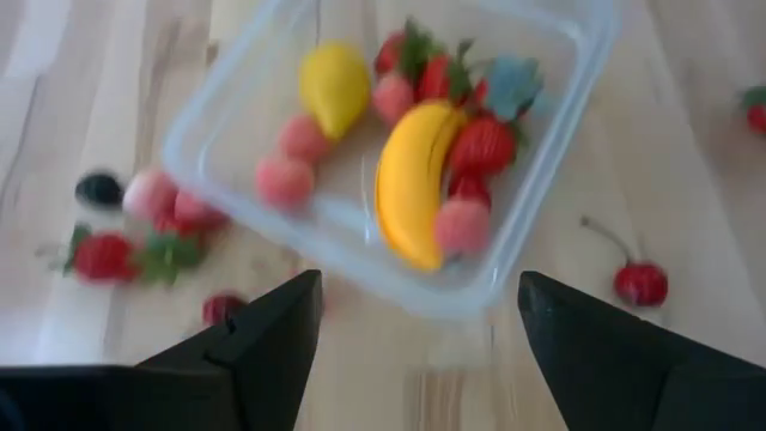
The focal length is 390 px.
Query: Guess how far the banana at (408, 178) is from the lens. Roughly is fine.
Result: 20 centimetres
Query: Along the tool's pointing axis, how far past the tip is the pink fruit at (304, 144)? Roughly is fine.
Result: 13 centimetres
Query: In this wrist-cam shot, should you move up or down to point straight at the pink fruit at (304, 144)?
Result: up
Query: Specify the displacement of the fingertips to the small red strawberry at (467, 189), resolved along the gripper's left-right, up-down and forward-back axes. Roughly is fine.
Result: 3 centimetres to the right, then 0 centimetres up, then 10 centimetres forward
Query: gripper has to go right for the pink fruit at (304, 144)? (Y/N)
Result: N
